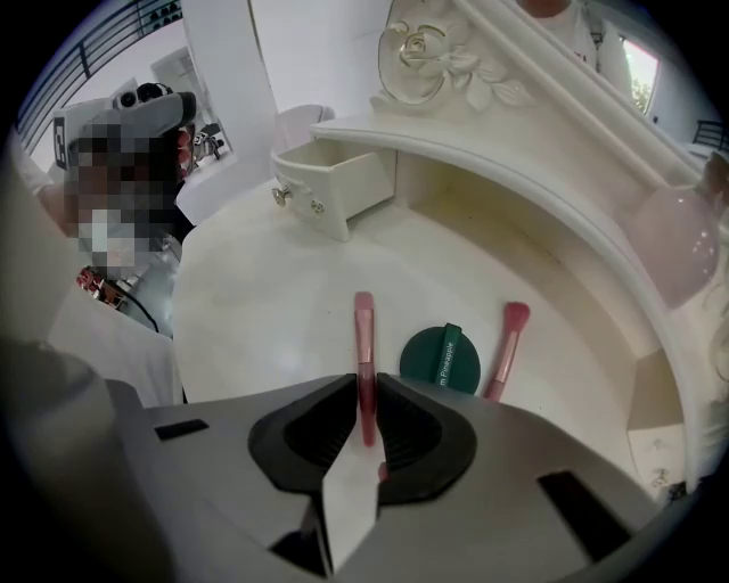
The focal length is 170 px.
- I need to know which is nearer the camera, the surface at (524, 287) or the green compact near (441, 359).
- The green compact near (441, 359)
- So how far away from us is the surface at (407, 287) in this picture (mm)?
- 143 millimetres
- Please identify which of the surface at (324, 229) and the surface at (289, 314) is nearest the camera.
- The surface at (289, 314)
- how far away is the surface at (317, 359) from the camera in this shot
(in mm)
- 119 millimetres
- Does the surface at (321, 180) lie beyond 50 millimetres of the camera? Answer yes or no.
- Yes
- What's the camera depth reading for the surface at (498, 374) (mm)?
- 94 millimetres
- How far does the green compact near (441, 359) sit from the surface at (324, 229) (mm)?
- 165 millimetres
